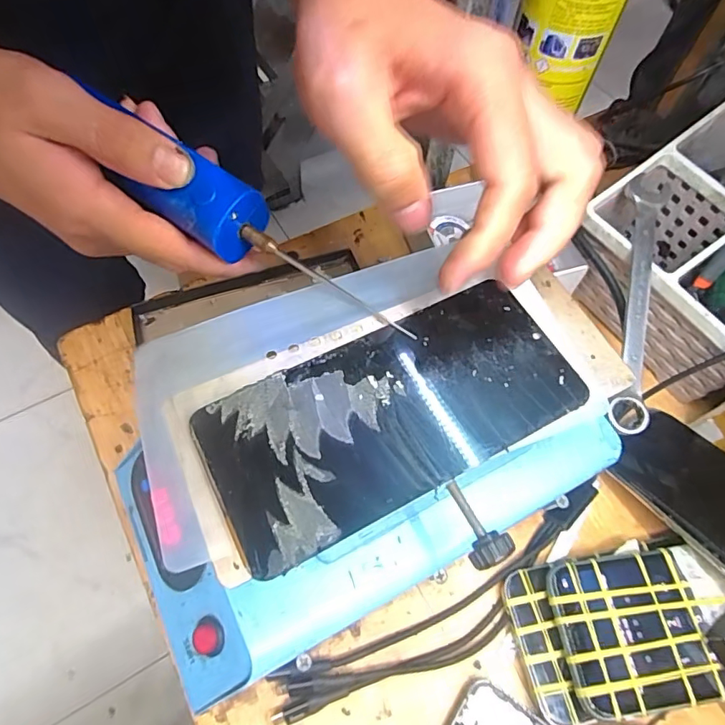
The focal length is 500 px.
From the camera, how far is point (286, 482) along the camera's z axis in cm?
19.0

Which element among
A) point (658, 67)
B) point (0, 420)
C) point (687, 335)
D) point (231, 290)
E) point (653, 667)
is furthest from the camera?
point (0, 420)

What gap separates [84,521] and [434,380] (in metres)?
0.982

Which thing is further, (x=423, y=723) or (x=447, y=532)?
(x=423, y=723)

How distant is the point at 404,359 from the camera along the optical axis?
0.217 meters

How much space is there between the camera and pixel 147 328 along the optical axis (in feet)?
1.224

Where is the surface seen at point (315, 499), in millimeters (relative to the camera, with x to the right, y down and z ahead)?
(-18, 52, 187)

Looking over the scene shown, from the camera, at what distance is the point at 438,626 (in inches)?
11.43

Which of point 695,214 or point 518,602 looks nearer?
point 518,602

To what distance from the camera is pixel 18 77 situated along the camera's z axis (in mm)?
200

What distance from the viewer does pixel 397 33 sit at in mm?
175

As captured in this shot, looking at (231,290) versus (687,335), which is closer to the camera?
(687,335)

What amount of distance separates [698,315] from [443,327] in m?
0.187

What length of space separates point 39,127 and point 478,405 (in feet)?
0.703

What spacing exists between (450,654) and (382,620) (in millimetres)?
42

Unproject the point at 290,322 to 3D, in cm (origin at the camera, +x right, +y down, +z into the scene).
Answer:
(-3.3, -1.8, 22.7)

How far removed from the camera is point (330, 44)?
176 mm

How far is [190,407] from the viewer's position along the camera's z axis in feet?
0.672

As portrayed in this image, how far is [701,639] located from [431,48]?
31.7 cm

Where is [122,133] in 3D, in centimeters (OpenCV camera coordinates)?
(-10.1, -9.6, 21.0)

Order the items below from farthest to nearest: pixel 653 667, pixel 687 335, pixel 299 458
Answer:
1. pixel 687 335
2. pixel 653 667
3. pixel 299 458

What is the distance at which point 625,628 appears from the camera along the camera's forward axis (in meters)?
0.271

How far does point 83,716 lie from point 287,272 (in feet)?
2.808
